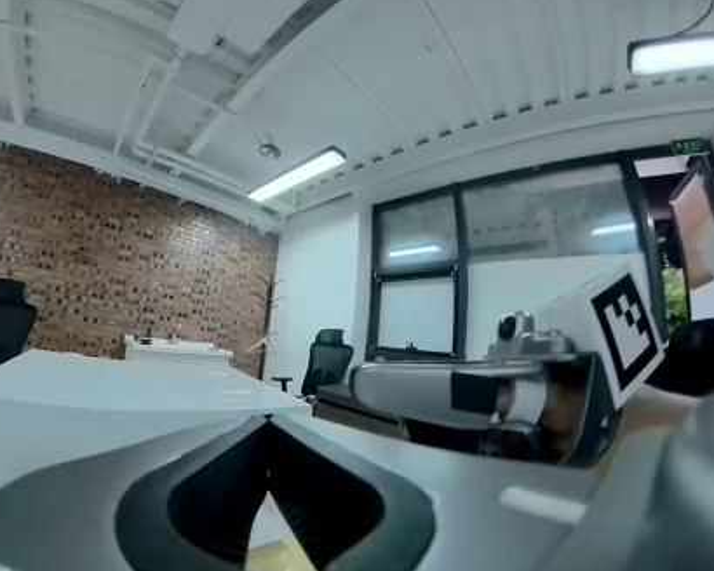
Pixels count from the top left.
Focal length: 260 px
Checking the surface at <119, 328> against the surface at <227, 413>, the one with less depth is the surface at <227, 413>.
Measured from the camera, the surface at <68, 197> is 1.41 m away.
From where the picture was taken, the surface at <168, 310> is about 2.22 m away.
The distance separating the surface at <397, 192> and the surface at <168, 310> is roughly 2.81 m.
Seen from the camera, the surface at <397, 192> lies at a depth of 2.97 m.
